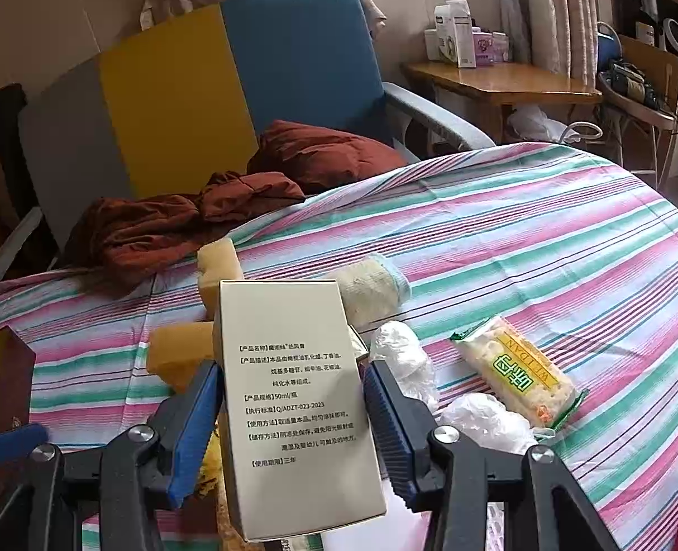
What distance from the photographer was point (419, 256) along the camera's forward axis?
1.116 feet

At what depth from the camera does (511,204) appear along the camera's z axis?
1.267ft

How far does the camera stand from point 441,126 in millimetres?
635

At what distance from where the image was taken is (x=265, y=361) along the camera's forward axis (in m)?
0.12

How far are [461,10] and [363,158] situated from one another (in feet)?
2.51

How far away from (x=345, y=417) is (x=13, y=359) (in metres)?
0.38

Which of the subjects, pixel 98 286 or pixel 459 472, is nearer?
pixel 459 472

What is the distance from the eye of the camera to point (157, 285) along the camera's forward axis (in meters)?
0.35

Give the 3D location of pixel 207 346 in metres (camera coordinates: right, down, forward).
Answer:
(-0.089, 0.049, 0.218)

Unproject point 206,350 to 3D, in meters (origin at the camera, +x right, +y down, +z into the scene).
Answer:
(-0.089, 0.051, 0.217)

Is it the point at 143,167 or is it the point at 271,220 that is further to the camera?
the point at 143,167

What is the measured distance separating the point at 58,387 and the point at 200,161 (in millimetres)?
730

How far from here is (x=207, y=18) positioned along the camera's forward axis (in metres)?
0.68

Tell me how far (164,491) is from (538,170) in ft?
1.81

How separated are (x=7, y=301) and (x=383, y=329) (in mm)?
620

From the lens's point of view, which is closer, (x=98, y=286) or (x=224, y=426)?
(x=224, y=426)

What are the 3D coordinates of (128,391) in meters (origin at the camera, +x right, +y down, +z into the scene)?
(-0.182, 0.104, 0.249)

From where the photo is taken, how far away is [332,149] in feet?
1.92

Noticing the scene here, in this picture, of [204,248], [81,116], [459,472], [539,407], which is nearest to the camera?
[459,472]

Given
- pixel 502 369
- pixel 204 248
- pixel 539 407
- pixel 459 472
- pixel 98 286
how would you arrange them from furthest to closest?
pixel 98 286 > pixel 204 248 > pixel 502 369 > pixel 539 407 > pixel 459 472

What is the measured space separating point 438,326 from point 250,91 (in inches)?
30.92

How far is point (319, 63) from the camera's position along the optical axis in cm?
78.4

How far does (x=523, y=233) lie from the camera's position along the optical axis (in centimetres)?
34.6
